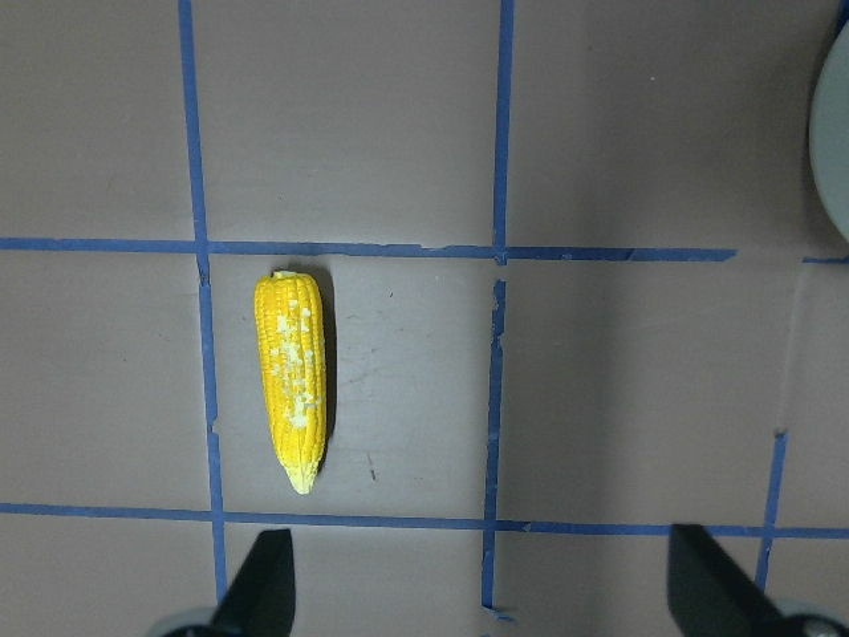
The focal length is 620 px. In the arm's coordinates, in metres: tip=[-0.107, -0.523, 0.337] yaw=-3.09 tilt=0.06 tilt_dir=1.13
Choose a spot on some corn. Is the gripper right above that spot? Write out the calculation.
Corn: at (287, 301)
Where the gripper would land: (458, 322)
Offset right in the image ≈ -0.126 m
Offset up in the image ≈ 0.026 m
Image right, in the arm's axes = (cos(yaw), sin(yaw)) = (cos(-3.09), sin(-3.09)) = (-0.999, -0.052)
Image up, in the arm's axes = (-sin(yaw), cos(yaw)) = (0.052, -0.999)
Move = offset right × image right + offset up × image up = -0.126 × (-0.999, -0.052) + 0.026 × (0.052, -0.999) = (0.127, -0.019) m
New position = tip + move = (-0.107, -0.523) + (0.127, -0.019) = (0.020, -0.542) m
Length of the move = √(0.127² + (-0.019)²) = 0.128 m
Lined up (within 0.02 m)? 0.128 ≥ 0.02, so no
